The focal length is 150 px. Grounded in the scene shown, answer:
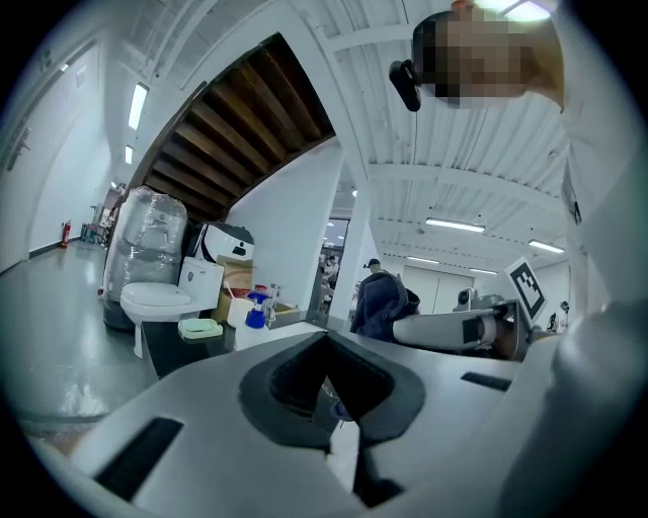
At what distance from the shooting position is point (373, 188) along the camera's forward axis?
244.0 cm

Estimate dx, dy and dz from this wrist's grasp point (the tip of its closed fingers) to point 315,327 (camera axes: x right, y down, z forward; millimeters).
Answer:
(-55, 329, 685)

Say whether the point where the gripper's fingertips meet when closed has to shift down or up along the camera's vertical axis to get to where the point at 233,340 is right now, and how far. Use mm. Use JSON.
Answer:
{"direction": "down", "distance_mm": 190}

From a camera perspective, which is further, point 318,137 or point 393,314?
point 318,137

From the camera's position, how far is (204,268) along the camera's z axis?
2.983 feet

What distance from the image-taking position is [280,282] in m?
1.505

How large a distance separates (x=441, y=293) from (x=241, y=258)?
6519 millimetres

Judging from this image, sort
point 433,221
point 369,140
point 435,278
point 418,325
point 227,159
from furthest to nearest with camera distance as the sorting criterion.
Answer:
point 435,278, point 433,221, point 369,140, point 227,159, point 418,325

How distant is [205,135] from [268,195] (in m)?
1.069

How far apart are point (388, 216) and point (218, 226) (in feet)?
11.440

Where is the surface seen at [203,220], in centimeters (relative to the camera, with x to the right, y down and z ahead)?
(-197.1, -61.8, 207.1)

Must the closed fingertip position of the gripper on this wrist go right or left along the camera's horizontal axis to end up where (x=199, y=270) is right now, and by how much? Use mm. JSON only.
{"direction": "left", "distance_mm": 881}

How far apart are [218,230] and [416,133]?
7.844ft

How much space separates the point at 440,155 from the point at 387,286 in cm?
238.0

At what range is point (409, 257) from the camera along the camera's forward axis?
15.532ft

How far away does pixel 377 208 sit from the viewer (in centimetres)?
331.1

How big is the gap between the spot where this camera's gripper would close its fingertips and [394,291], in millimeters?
64

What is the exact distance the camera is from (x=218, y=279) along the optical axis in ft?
3.315

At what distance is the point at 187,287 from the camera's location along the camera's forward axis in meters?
0.887

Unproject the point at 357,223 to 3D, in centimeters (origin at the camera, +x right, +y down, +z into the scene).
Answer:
(52.1, -53.7, 228.3)

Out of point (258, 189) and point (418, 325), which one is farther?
point (258, 189)

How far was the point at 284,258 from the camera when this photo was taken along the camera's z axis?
1.555 m

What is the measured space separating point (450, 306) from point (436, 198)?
4.650 meters

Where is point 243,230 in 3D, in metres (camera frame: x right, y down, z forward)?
(-0.842, -0.291, 1.476)

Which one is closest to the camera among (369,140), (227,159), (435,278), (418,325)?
(418,325)

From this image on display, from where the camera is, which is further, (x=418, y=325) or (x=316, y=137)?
(x=316, y=137)

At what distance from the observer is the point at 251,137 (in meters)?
1.363
